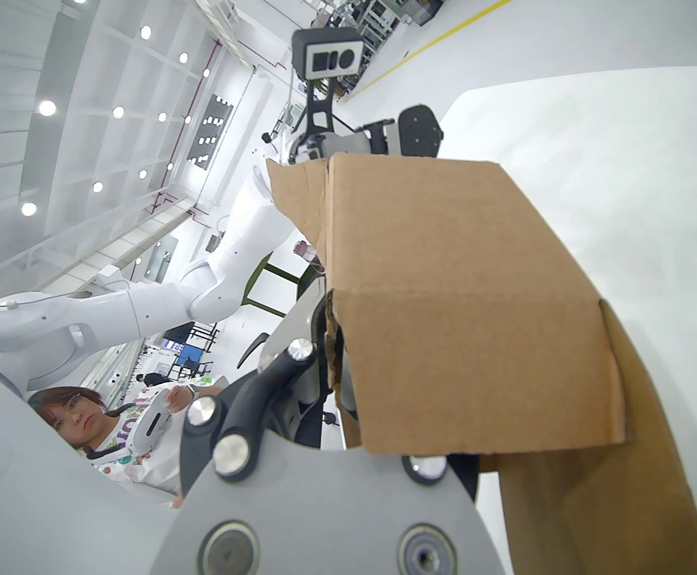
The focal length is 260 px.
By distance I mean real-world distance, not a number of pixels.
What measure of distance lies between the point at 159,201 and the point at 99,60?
304.2 cm

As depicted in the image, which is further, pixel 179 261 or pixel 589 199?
pixel 179 261

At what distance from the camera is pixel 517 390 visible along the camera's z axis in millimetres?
62

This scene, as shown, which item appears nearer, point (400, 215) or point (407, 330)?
point (407, 330)

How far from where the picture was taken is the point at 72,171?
3978mm

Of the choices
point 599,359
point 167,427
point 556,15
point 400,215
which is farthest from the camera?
point 556,15

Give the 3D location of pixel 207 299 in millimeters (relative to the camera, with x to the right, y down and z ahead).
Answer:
(-245, 47, 476)

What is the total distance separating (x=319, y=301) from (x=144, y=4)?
629.6 centimetres

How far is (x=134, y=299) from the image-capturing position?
43.5 cm

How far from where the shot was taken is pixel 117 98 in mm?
4125

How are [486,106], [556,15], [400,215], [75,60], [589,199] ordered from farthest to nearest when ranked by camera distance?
[75,60]
[556,15]
[486,106]
[589,199]
[400,215]

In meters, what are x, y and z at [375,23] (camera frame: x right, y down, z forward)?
(0.579, -3.900, 3.810)

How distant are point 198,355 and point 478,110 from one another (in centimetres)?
524.5

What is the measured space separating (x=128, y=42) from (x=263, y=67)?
2.663 meters

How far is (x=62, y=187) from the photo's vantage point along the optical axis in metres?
3.910

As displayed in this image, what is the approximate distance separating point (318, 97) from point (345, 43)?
8.1 centimetres

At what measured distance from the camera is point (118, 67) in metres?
3.861

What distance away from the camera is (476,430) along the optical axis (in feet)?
0.189

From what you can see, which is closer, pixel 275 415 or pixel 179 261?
pixel 275 415

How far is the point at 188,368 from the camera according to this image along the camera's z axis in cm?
437.3

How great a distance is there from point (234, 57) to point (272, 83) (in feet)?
3.990

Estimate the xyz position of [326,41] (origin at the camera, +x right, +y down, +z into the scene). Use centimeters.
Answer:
(-1.2, -21.6, 23.0)

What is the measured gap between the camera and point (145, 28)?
3.845 m
